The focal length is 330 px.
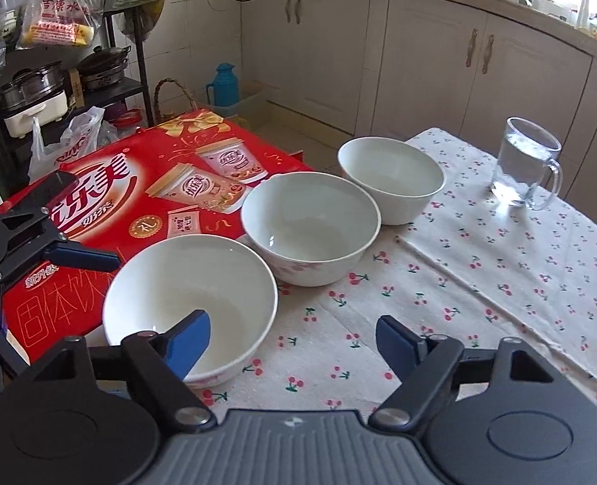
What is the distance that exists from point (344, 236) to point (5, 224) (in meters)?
0.269

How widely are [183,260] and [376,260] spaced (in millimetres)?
169

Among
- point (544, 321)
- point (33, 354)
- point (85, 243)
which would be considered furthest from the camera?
point (85, 243)

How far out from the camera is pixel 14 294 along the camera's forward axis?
10.57 inches

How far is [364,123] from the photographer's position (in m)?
1.378

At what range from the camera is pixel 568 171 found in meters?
0.845

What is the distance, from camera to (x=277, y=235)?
303 mm

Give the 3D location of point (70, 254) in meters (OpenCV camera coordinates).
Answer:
(-0.152, 0.008, 0.190)

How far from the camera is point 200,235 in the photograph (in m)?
0.235

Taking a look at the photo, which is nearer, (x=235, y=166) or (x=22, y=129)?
(x=235, y=166)

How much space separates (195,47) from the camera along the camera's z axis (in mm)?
1428

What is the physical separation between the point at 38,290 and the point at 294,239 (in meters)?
0.275

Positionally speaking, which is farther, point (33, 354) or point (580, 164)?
point (580, 164)

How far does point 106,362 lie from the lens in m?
0.082

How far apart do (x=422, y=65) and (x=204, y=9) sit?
1066 mm

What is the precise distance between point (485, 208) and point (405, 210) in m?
0.153

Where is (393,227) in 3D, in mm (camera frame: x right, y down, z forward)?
(97, -15, 335)

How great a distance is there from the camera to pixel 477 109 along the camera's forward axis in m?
0.993

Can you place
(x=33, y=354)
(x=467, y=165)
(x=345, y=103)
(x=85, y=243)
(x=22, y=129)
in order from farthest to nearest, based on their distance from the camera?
(x=345, y=103) > (x=22, y=129) > (x=467, y=165) > (x=85, y=243) > (x=33, y=354)

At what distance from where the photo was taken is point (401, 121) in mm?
1244

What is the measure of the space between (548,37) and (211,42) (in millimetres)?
1497

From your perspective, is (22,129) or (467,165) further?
(22,129)

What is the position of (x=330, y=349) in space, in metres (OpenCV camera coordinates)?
(0.024, 0.078, 0.238)
